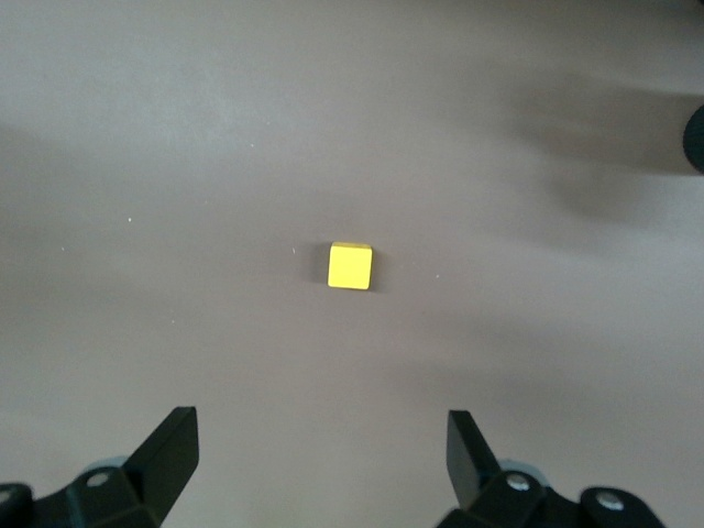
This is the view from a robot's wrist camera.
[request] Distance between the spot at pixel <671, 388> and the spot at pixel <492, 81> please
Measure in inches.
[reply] 18.9in
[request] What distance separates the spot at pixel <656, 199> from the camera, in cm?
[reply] 53.7cm
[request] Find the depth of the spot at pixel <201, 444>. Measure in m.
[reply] 0.612m
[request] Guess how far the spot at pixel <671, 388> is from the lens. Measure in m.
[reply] 0.577m
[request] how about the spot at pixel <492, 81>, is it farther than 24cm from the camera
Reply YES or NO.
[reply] YES
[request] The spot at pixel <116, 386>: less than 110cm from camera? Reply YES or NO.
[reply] YES
